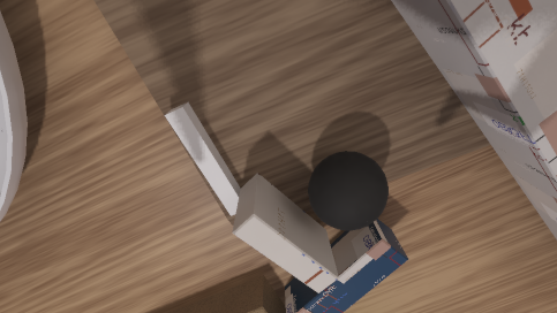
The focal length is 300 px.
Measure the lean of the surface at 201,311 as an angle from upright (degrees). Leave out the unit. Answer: 0
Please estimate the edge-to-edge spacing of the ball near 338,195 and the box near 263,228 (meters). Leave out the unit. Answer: 0.012
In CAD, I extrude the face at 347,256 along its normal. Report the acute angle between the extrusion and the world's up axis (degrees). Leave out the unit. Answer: 90
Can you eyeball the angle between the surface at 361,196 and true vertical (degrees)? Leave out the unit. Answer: 68
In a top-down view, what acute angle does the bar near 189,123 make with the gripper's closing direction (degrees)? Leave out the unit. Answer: 67
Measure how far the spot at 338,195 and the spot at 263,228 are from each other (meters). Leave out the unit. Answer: 0.039
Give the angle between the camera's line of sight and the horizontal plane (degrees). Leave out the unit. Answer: 67
